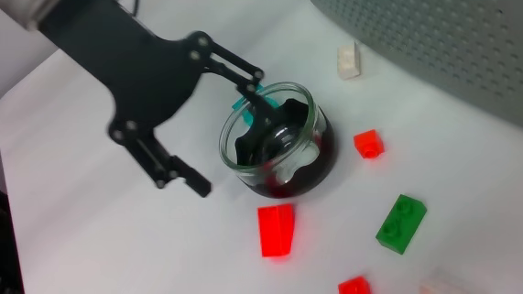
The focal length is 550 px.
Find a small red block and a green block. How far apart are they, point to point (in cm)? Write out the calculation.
Small red block: pixel (277, 218), depth ≈ 36.2 cm
Green block: pixel (401, 223), depth ≈ 32.9 cm
Offset in the image plane ≈ 7.5 cm
Depth offset = 36.2 − 32.9 = 3.3 cm
Straight-line distance = √(offset in the image plane² + depth offset²) = √(7.5² + 3.3²) = 8.2 cm
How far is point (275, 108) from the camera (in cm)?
41.6
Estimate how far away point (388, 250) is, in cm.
33.1
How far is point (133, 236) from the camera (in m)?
0.45
